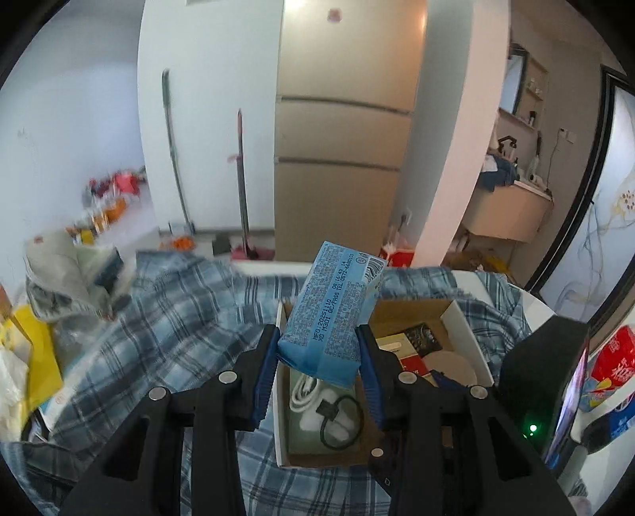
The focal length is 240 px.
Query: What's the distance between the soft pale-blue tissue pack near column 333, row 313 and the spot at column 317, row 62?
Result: Around 88.9 centimetres
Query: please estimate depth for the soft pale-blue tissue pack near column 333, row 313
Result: Around 11.9 centimetres
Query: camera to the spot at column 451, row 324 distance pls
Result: Around 30.6 centimetres
